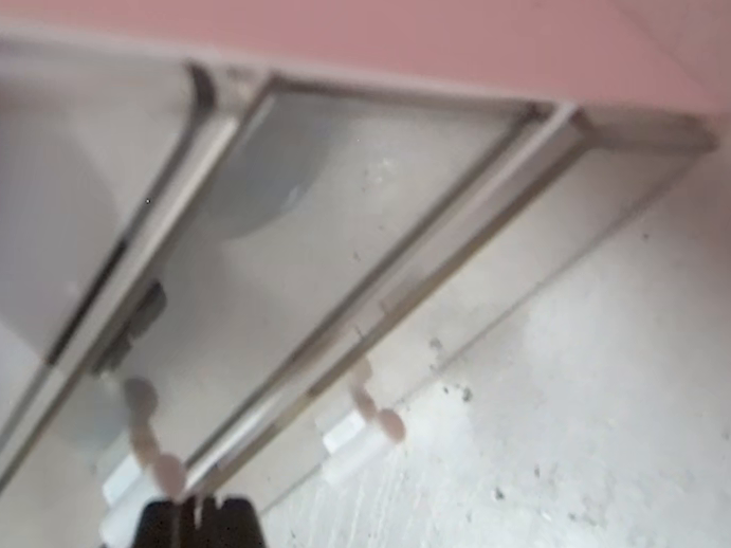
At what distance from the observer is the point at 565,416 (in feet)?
0.482

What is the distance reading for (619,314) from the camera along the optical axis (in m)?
0.138

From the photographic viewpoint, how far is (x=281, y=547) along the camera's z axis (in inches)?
7.94

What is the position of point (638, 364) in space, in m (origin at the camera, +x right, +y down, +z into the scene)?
(0.044, 0.013, 0.137)

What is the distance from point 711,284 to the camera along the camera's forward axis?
128 millimetres

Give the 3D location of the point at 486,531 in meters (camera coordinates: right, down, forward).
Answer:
(0.021, 0.046, 0.161)

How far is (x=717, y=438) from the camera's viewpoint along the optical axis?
0.431ft

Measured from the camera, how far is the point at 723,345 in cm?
12.8

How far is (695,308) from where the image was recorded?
0.130 metres

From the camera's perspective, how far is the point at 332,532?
0.619 feet

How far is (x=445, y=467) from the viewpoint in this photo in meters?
0.165
